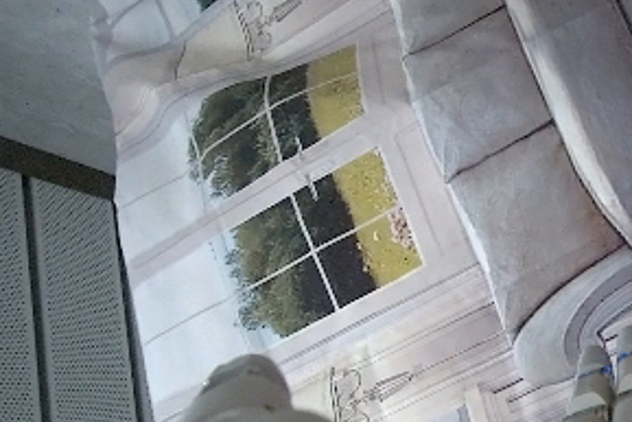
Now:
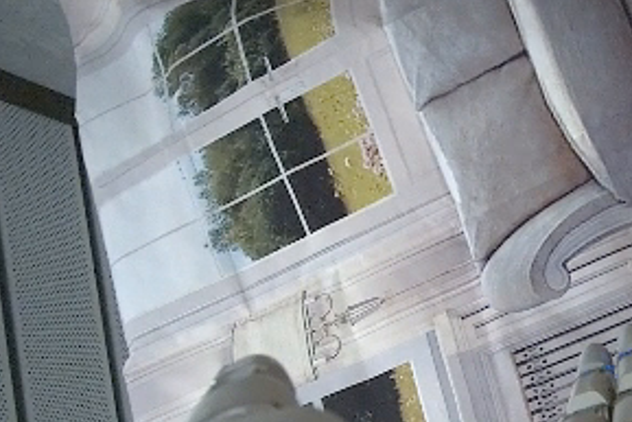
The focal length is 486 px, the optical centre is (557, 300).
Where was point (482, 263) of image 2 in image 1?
[513, 334]
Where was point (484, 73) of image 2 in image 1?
[512, 143]
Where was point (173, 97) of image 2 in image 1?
[207, 179]
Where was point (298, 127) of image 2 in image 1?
[328, 204]
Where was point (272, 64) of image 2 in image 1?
[303, 144]
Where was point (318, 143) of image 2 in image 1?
[347, 219]
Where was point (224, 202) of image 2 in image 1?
[254, 280]
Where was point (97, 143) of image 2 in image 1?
[134, 226]
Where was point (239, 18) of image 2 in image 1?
[272, 101]
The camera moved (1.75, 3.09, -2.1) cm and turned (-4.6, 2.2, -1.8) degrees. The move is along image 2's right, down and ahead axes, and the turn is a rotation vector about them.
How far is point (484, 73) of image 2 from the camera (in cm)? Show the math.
Match in image 1: (512, 143)
Lens distortion: small, but non-square pixels can throw off triangulation
Depth by eye ≈ 58.1 cm
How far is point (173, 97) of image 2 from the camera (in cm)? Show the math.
Match in image 1: (207, 179)
Lens distortion: small, but non-square pixels can throw off triangulation
Depth by eye ≈ 65.2 cm
